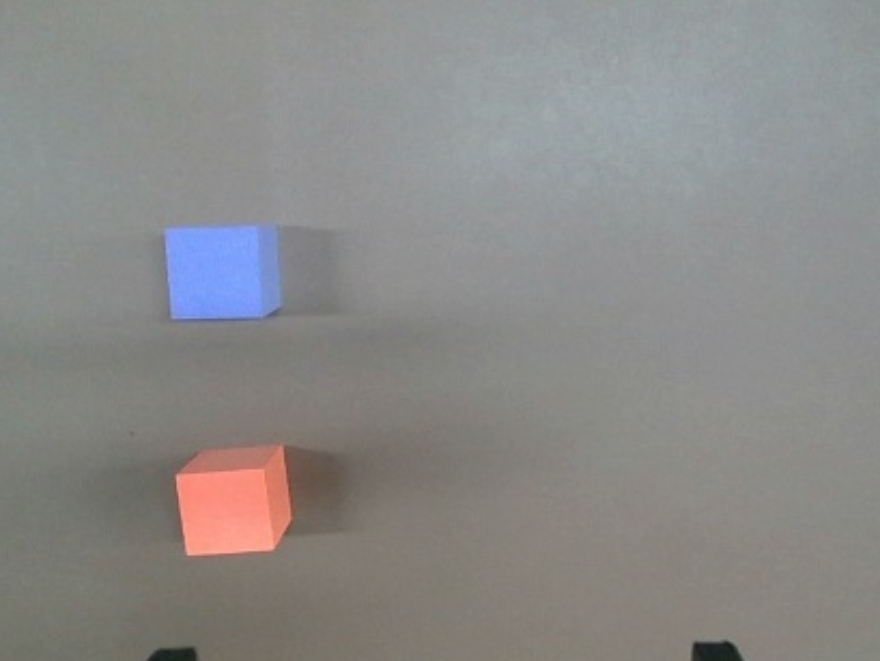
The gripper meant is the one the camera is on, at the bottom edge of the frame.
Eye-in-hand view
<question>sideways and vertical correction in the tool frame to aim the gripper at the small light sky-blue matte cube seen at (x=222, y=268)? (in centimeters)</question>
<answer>16.9 centimeters left, 7.3 centimeters up</answer>
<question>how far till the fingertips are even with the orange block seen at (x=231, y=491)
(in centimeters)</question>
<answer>Around 40.5 centimeters</answer>
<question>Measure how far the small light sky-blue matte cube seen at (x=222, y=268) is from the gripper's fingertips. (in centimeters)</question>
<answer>Around 43.4 centimeters</answer>
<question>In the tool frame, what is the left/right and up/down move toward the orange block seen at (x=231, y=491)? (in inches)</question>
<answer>6.8 inches left, 3.2 inches down</answer>
